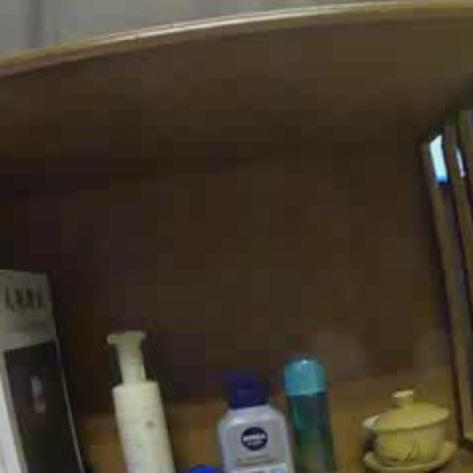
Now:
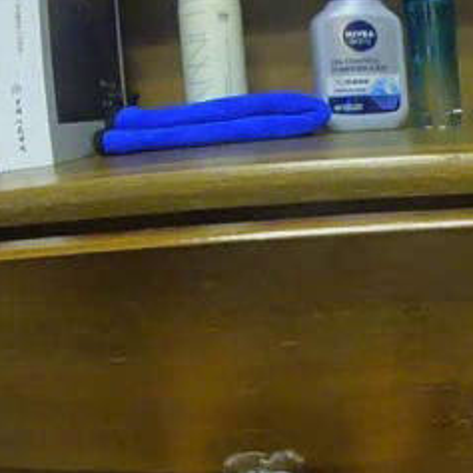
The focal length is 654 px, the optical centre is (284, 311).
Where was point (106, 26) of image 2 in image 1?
[61, 422]
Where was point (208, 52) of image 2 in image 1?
[143, 455]
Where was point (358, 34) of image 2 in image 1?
[253, 437]
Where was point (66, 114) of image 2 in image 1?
out of view
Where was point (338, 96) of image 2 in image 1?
out of view
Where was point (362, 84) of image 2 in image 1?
out of view
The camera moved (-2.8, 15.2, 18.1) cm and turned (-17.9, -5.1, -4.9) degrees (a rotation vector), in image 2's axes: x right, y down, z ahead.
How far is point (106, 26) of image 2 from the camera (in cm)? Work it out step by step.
Same point in image 1: (61, 422)
Lens distortion: too large to triangulate
Estimated depth ≈ 42.2 cm
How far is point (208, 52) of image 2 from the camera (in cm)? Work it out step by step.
Same point in image 1: (143, 455)
Lens distortion: too large to triangulate
Estimated depth ≈ 40.2 cm
